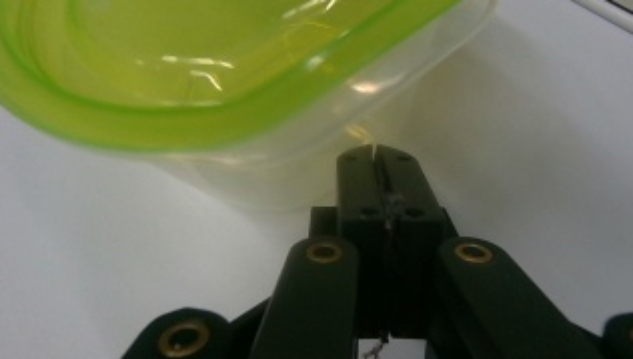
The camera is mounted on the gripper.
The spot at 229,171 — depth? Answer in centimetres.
From the viewpoint of this photo, the spot at 229,171 is 13.0 cm away.
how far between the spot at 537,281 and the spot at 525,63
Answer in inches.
The segment joining the spot at 537,281 and the spot at 525,63 has a length of 2.8 in.
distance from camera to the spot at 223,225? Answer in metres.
In camera coordinates, the spot at 223,225 has a depth of 0.128 m.
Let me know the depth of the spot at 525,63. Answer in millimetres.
The spot at 525,63 appears at a camera distance of 137 mm.
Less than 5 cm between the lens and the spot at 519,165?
No
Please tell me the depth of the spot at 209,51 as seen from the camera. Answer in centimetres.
The estimated depth of the spot at 209,51 from the camera is 15.5 cm.
